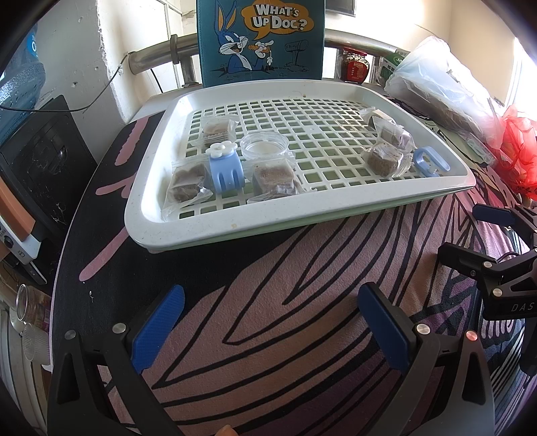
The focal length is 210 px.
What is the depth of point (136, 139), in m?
0.226
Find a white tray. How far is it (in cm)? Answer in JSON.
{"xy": [315, 114], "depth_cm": 22.8}
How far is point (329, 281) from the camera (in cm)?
11.6
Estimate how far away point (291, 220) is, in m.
0.098
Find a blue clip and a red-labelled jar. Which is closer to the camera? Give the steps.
Blue clip: pixel (224, 162), depth ≈ 12.7 cm
Red-labelled jar: pixel (351, 64), depth ≈ 36.9 cm
Depths: 12.7 < 36.9
Answer: blue clip
